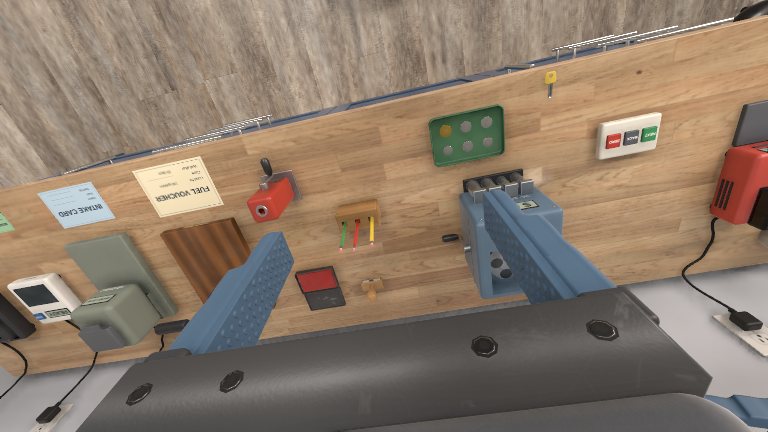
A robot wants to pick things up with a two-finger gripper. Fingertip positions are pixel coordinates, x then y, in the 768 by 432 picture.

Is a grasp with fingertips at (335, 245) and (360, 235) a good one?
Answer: Yes

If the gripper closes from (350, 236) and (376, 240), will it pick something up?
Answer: Yes

